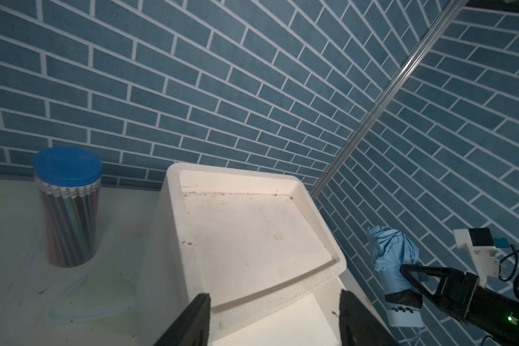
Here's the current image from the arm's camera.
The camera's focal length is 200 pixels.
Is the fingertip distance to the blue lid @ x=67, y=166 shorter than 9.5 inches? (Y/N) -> N
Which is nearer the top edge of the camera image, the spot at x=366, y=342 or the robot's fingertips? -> the robot's fingertips
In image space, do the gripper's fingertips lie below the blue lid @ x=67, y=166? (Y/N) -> Y
